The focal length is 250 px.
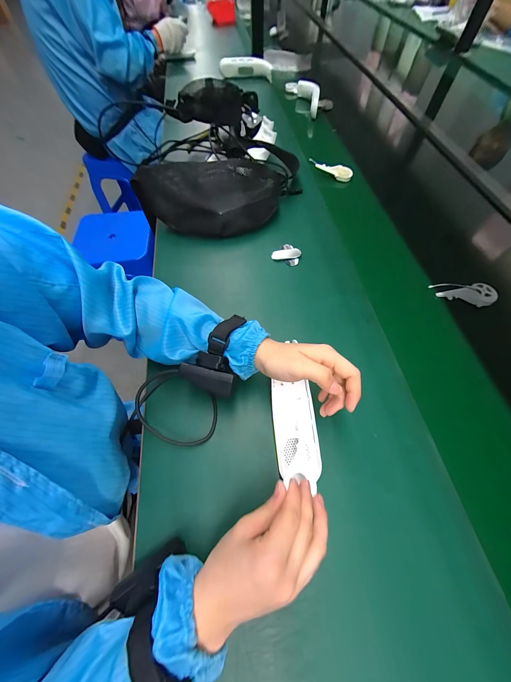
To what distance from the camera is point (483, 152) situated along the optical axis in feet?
5.507

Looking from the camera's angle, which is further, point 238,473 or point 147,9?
point 147,9

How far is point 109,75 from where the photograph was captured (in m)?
0.898

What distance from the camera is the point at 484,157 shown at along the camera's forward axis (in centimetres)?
171.0

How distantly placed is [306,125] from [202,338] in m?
0.973

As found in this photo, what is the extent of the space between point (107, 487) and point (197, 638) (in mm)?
147

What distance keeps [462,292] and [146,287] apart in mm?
540

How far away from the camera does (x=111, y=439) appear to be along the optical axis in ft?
0.864

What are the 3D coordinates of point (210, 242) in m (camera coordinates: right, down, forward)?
(-0.095, -0.209, 0.528)

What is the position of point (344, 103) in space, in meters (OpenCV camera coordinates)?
(0.446, -1.189, 1.243)

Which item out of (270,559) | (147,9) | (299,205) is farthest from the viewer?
(147,9)

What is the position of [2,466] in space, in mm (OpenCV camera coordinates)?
(-176, 87, 172)

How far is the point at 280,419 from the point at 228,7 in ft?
6.252

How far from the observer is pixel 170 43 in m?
0.990

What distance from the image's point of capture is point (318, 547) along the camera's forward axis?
223 mm

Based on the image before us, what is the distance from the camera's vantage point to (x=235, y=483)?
310 millimetres

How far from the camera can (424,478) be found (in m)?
0.365

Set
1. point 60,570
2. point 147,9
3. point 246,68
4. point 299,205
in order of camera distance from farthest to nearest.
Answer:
point 147,9 > point 246,68 > point 299,205 > point 60,570

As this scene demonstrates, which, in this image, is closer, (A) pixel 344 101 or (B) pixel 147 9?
(A) pixel 344 101

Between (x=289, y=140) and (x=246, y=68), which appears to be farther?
(x=246, y=68)

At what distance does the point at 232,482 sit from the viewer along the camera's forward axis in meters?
0.312

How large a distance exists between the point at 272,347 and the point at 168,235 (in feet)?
1.307

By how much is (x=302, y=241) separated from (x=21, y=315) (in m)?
0.469
